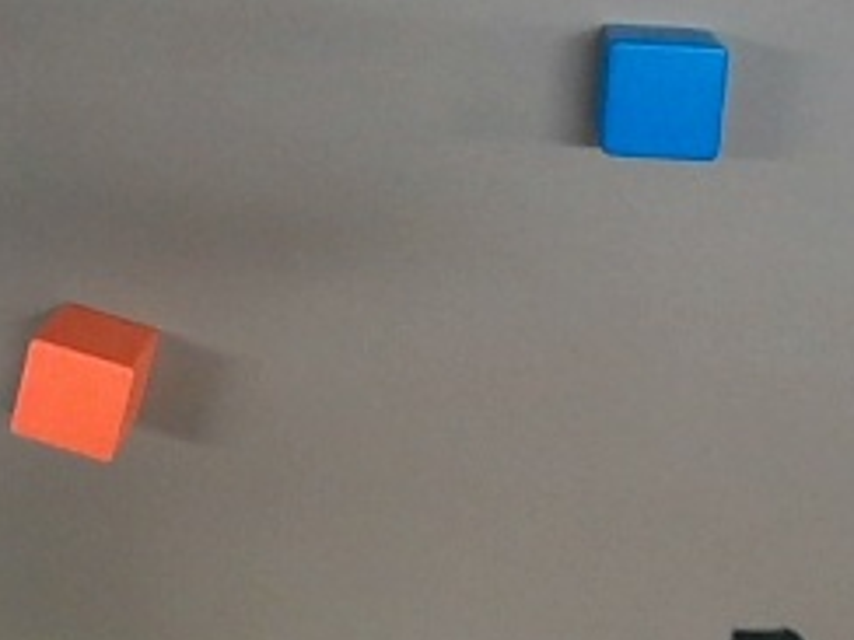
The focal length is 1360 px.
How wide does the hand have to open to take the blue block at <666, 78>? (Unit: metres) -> It's about 0.052 m across.
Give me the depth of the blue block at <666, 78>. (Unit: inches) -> I'd estimate 22.3 in.
